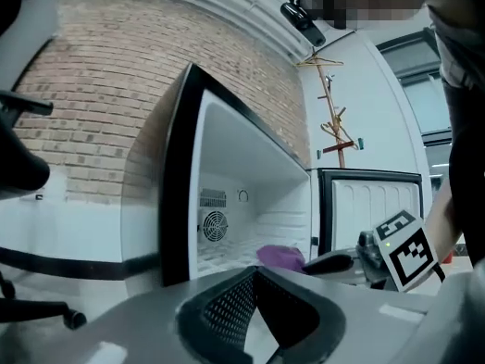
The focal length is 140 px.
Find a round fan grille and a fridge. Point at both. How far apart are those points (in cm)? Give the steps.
Round fan grille: pixel (216, 222), depth ≈ 35.8 cm
Fridge: pixel (214, 189), depth ≈ 37.4 cm
Offset across the image ≈ 9.0 cm
Depth offset = 37.4 − 35.8 = 1.6 cm
Straight-line distance = √(offset across the image² + depth offset²) = √(9.0² + 1.6²) = 9.1 cm
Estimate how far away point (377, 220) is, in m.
0.357
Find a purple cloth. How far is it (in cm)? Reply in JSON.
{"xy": [288, 258], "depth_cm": 21.9}
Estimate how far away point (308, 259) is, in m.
0.388
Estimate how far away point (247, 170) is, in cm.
34.5
